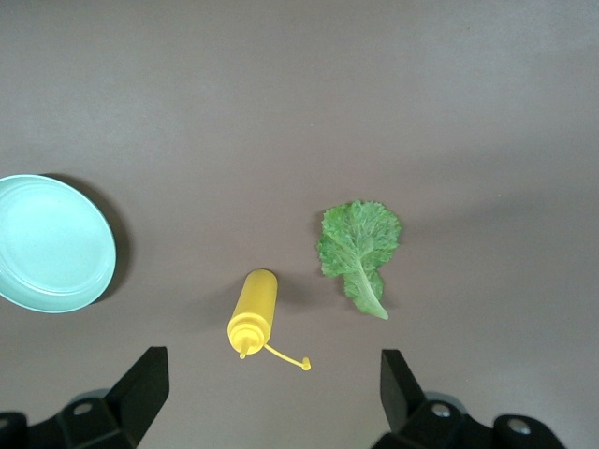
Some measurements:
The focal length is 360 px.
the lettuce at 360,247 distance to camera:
0.495 m.
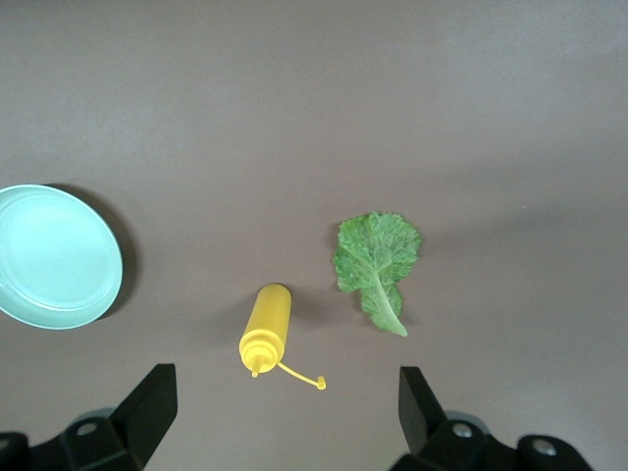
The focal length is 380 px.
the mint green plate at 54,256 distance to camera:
0.508 m.
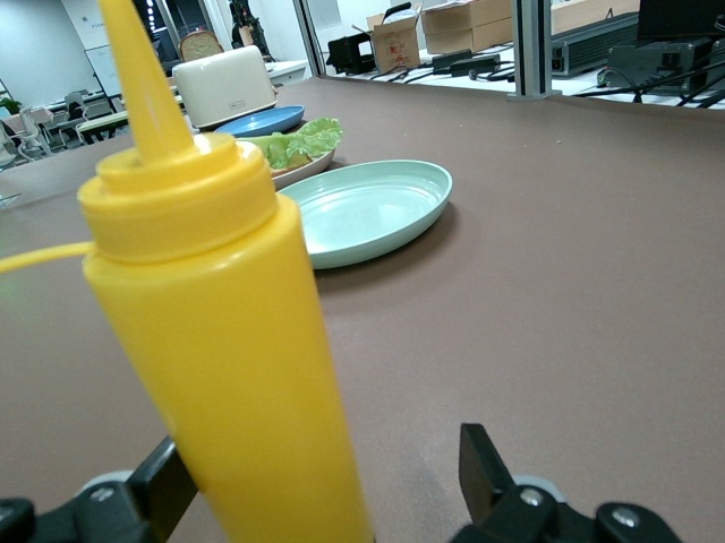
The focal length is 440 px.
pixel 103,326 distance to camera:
0.359 m.
